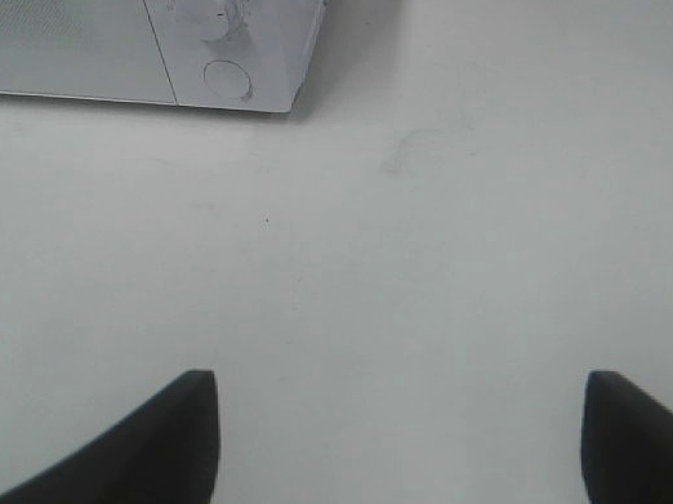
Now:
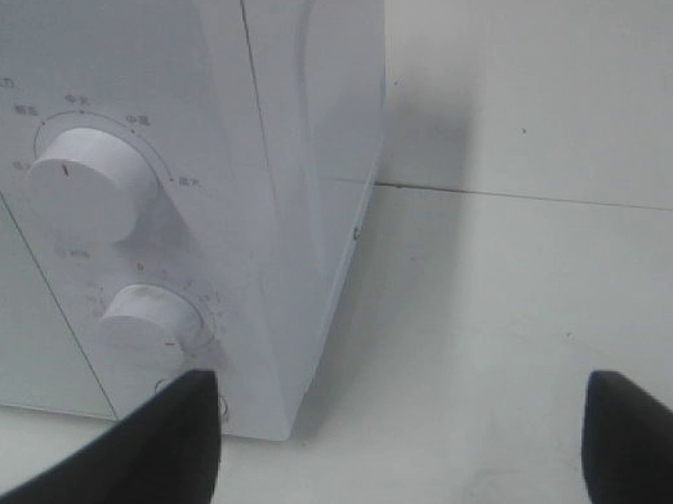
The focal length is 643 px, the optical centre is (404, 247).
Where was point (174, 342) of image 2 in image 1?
[223, 12]
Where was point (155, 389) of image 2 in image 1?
[204, 72]
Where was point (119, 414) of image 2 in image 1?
[179, 98]
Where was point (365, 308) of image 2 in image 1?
[334, 52]
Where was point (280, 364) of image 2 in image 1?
[283, 45]
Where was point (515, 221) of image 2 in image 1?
out of view
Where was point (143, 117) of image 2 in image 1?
out of view
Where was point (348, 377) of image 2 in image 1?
[325, 88]
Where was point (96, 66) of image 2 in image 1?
out of view
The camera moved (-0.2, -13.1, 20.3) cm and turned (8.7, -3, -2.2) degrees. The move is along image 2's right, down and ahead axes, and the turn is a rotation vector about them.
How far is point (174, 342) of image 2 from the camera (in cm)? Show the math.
Same point in image 1: (223, 12)
Lens distortion: small
Without the rotation = (223, 12) rotated by (-8.7, 3, 2.2) degrees = (273, 114)
Disparity in y = 114 - 342 = -228 px
Pixels from centre = 114 - 247 = -133 px
Depth = (focal length · move down - pixels from centre · move ahead) / disparity = (643 · (-13.1) - (-133) · 20.3) / (-228) = (-8423.3 - (-2699.9)) / (-228) = -5723.4 / (-228) = 25.1 cm
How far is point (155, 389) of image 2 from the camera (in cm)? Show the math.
Same point in image 1: (204, 72)
Lens distortion: small
Without the rotation = (204, 72) rotated by (-8.7, 3, 2.2) degrees = (250, 169)
Disparity in y = 169 - 389 = -220 px
Pixels from centre = 169 - 247 = -78 px
Depth = (focal length · move down - pixels from centre · move ahead) / disparity = (643 · (-13.1) - (-78) · 20.3) / (-220) = (-8423.3 - (-1583.4)) / (-220) = -6839.9 / (-220) = 31.1 cm
